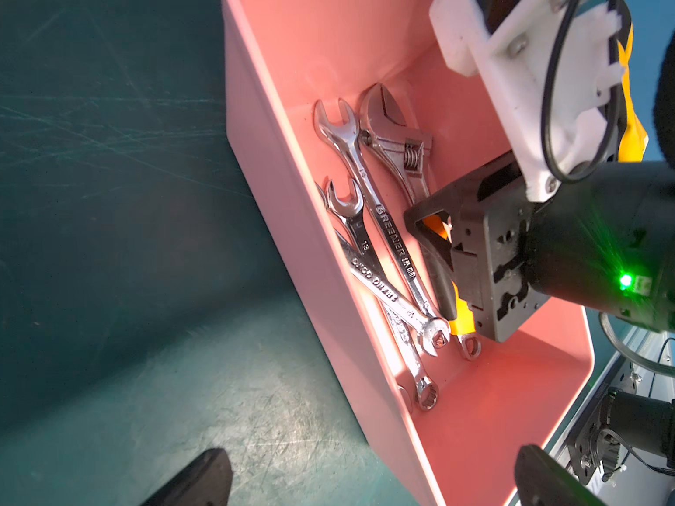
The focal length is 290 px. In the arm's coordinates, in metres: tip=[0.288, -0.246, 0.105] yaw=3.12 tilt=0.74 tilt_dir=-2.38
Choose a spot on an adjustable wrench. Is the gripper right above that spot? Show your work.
Adjustable wrench: pixel (396, 141)
Where the gripper would land: (292, 365)
Offset right in the image: about 0.068 m
Offset up in the image: about 0.136 m
Image right, in the arm's axes = (cos(yaw), sin(yaw)) = (cos(3.12), sin(3.12)) = (-1.000, 0.022)
Image up, in the arm's axes = (-sin(yaw), cos(yaw)) = (-0.022, -1.000)
Move = offset right * image right + offset up * image up = 0.068 * (-1.000, 0.022) + 0.136 * (-0.022, -1.000) = (-0.071, -0.135) m
Target = tip + move = (0.288, -0.246) + (-0.071, -0.135) = (0.217, -0.381) m
Distance to move = sqrt((-0.071)^2 + (-0.135)^2) = 0.153 m
Lined up (within 0.02 m)? 0.153 >= 0.02, so no
